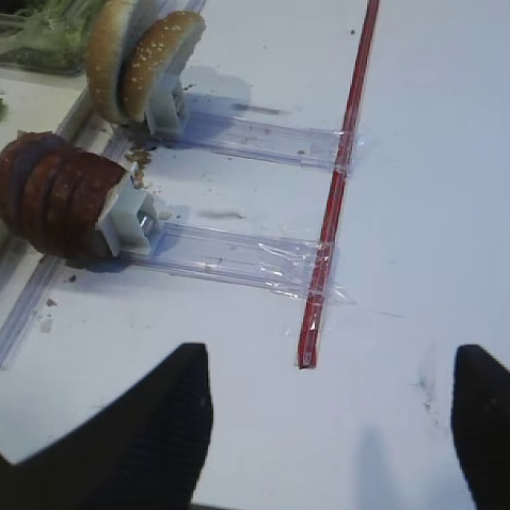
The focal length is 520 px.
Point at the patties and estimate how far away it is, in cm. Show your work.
Pixel: (58, 196)
Opposite edges: (45, 253), (72, 145)
Size in pixels = √((72 - 45)² + (253 - 145)²) = 111 px
True size ≈ 6.4 cm
Depth = focal length · true size / size in pixels = 520 · 6.4 / 111 = 30.0 cm
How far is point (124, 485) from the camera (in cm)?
7.5
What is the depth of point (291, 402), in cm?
28.6
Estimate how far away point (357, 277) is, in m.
0.336
